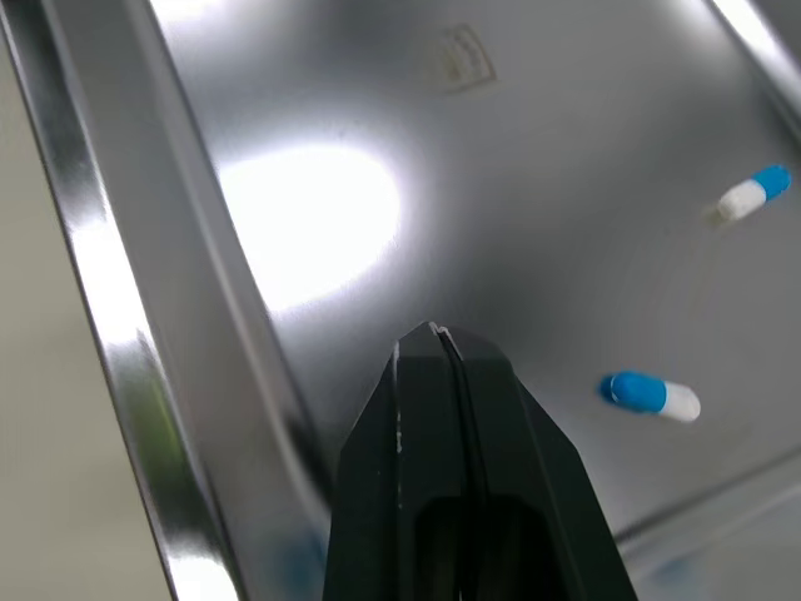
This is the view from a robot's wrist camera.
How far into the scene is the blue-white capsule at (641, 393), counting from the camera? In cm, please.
Its depth is about 11.4 cm.
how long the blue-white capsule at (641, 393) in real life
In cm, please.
It's 2.5 cm long.
